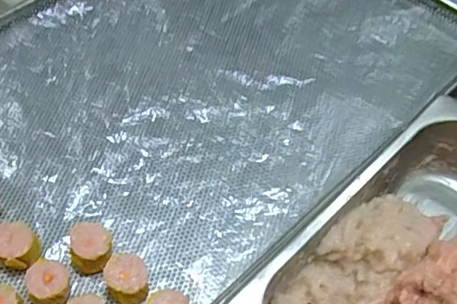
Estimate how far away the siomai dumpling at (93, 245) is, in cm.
43.7
